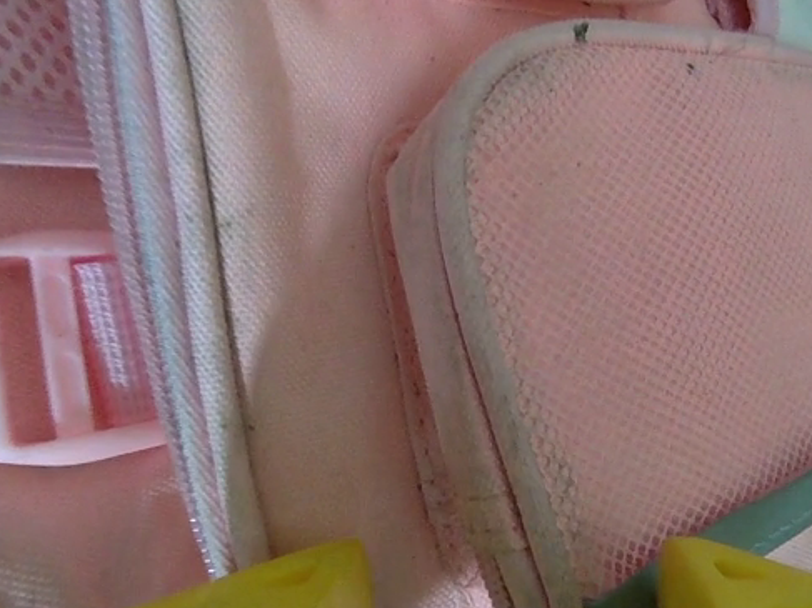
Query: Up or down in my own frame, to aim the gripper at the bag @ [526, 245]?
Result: Up.
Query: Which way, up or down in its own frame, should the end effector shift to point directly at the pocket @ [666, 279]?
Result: Up.
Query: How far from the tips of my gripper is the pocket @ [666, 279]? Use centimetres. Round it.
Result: 5cm.
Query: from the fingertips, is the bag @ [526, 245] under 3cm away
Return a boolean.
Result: False
